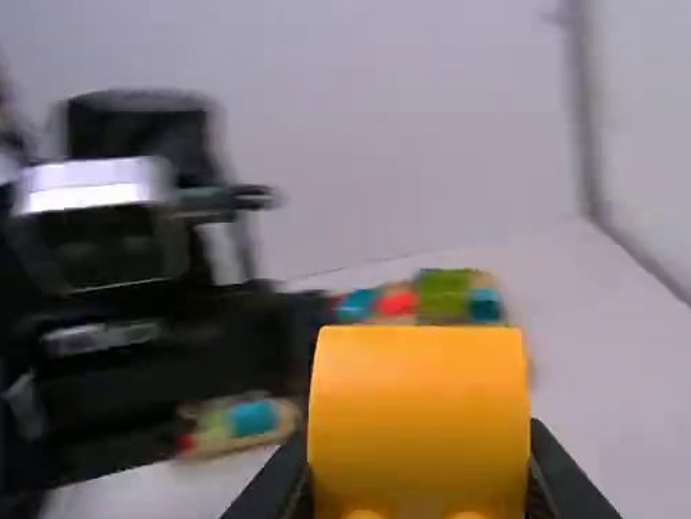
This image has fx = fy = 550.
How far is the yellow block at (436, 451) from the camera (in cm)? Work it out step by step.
Real size ≈ 3.2 cm
Opposite edges: (309, 451), (529, 451)
Apparent size = 529 − 309 = 220 px
Distance from the camera = focal length × real size / apparent size = 550 × 3.2 / 220 = 8.0 cm
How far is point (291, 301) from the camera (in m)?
0.231
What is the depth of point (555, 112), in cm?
81.9
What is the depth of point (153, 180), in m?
0.178
